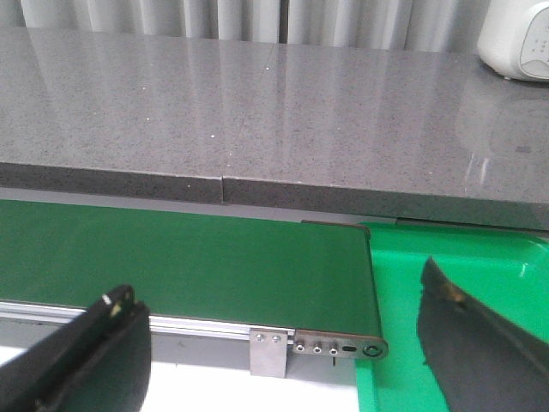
- the depth at the spot at pixel (375, 57)?
- 97.9 cm or so.
- Tell me if the spot at pixel (400, 203) is beyond 21 cm from the camera. Answer yes or no.
- yes
- In this picture, how far from the camera is the spot at pixel (207, 47)?
- It's 100.3 cm away.
- Quick one: depth of the spot at pixel (484, 199)?
- 50.2 cm from the camera.
- Checking: how far is the spot at pixel (34, 286) from my camera right now?
- 40.4 cm, roughly.
- If you stretched a string from the spot at pixel (207, 47) straight to the spot at pixel (400, 203), how long would it be?
- Estimated: 67.9 cm.
- Need to know the nearer one: the spot at pixel (337, 279) or the spot at pixel (177, 138).
- The spot at pixel (337, 279) is closest.
